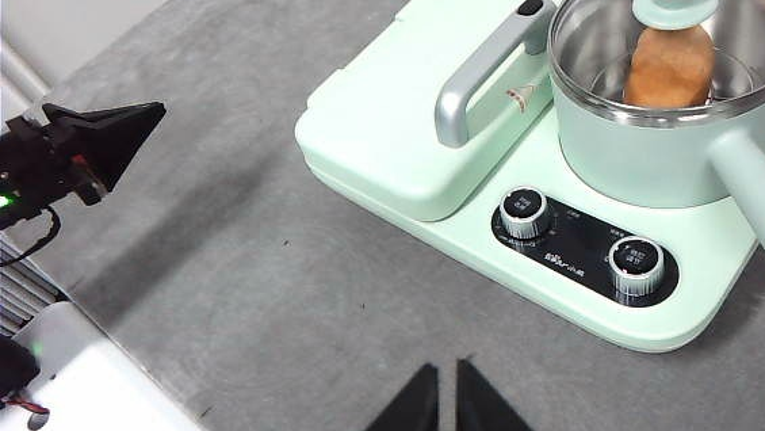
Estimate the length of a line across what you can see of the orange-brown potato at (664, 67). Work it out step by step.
Physical size ≈ 4.8 cm
Endpoints: (631, 67), (712, 67)
Size in pixels = 712 - 631 = 81 px
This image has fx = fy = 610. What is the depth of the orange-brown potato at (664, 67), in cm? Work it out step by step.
Distance from the camera = focal length · physical size / size in pixels = 610 · 4.8 / 81 = 36.1 cm
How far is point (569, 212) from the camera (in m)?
0.428
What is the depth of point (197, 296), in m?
0.542
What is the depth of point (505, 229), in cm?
43.1
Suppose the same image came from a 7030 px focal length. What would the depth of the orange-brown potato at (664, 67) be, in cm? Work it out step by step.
Distance from the camera = focal length · physical size / size in pixels = 7030 · 4.8 / 81 = 416.6 cm
